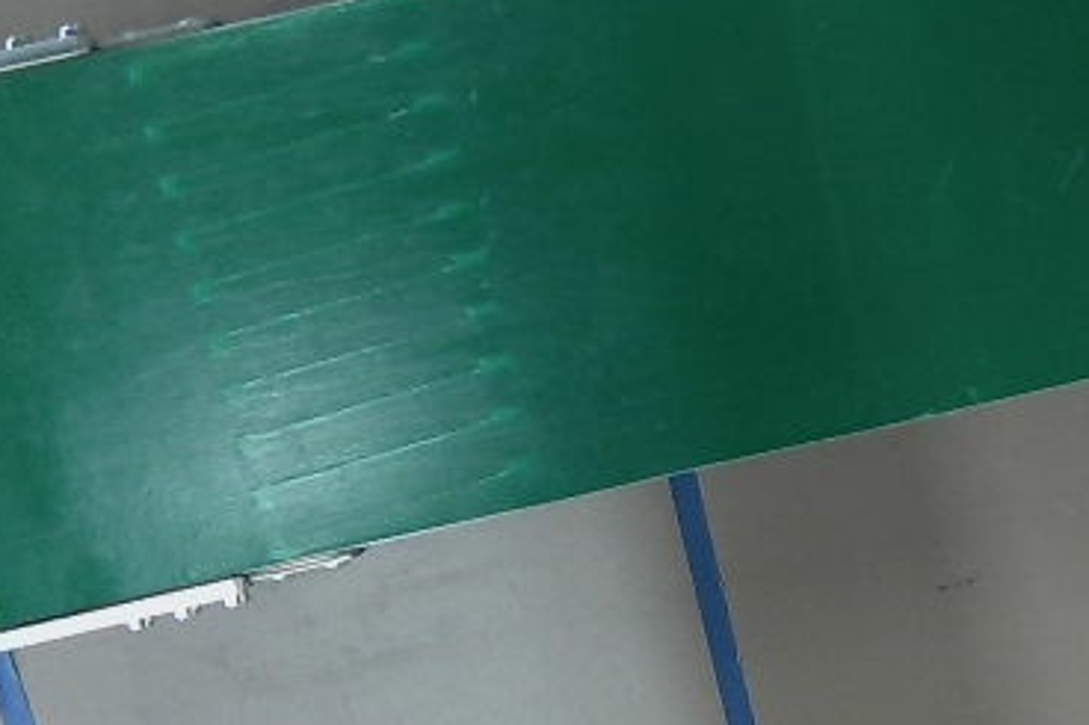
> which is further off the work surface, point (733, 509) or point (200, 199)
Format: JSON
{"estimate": "point (200, 199)"}
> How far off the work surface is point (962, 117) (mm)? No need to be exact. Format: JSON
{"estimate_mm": 65}
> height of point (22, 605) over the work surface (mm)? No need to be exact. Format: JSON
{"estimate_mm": 71}
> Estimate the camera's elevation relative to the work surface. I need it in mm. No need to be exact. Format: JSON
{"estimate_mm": 468}
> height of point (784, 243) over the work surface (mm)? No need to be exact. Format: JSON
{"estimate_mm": 67}
